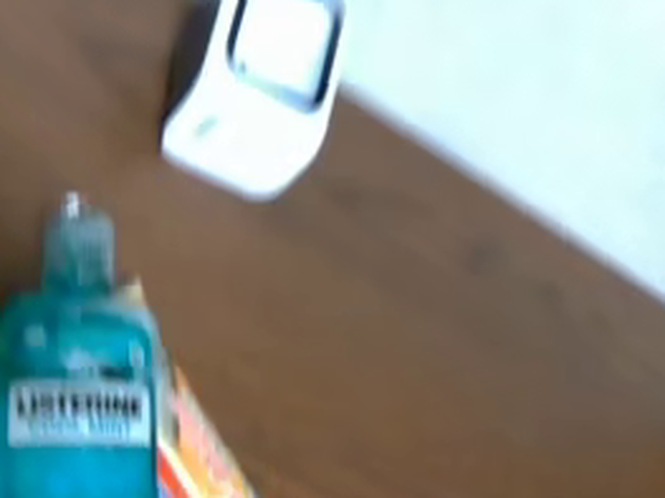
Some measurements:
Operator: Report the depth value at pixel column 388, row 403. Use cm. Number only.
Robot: 51.2
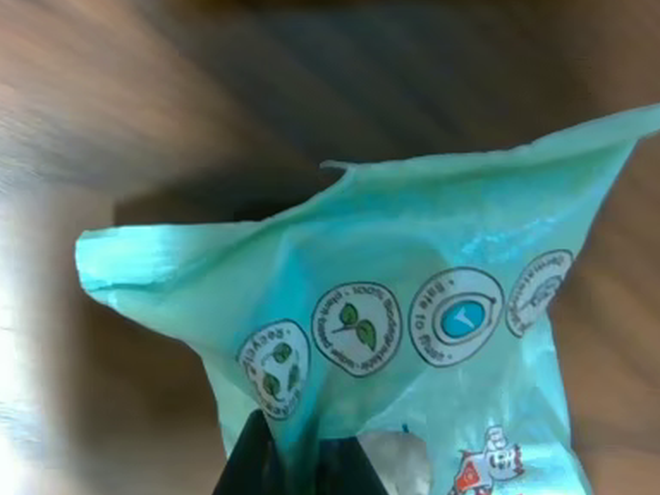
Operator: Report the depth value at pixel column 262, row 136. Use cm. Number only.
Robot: 9.8
